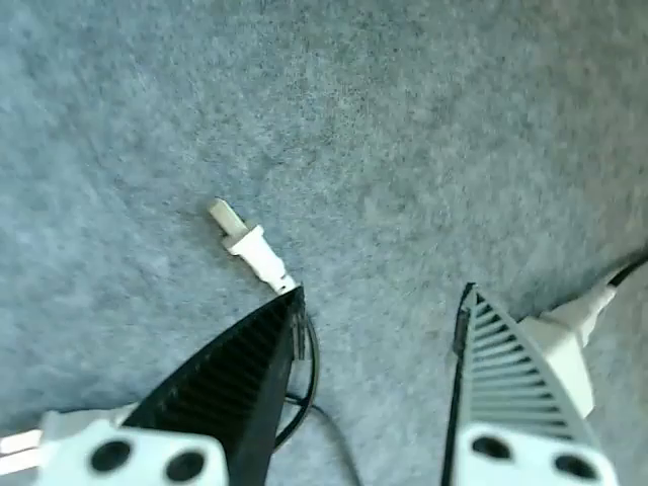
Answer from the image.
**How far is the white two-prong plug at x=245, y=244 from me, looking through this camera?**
Roughly 179 millimeters.

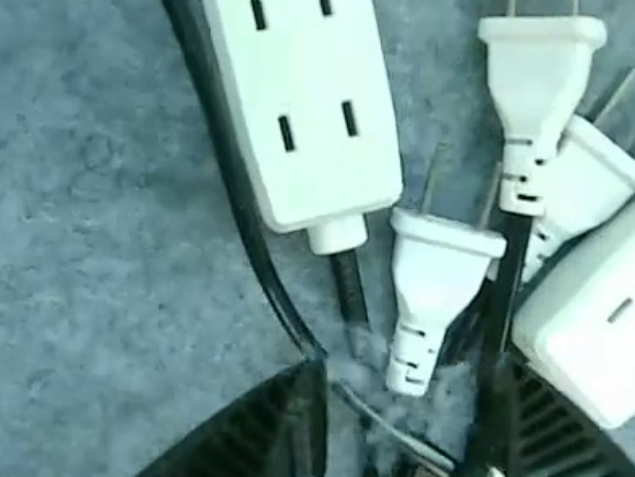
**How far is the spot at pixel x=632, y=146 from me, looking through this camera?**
Roughly 159 millimeters.

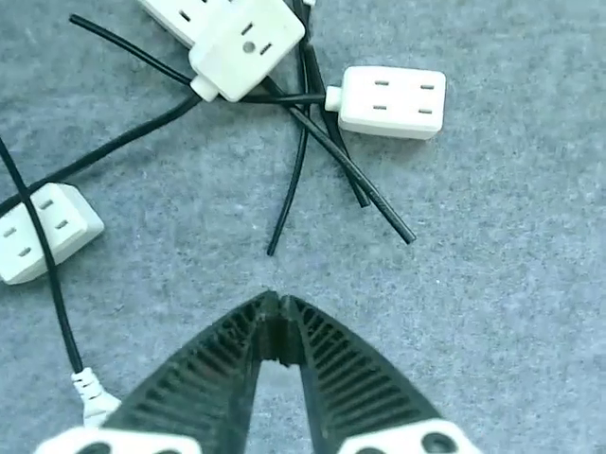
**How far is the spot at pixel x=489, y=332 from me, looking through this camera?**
Roughly 231 millimeters.

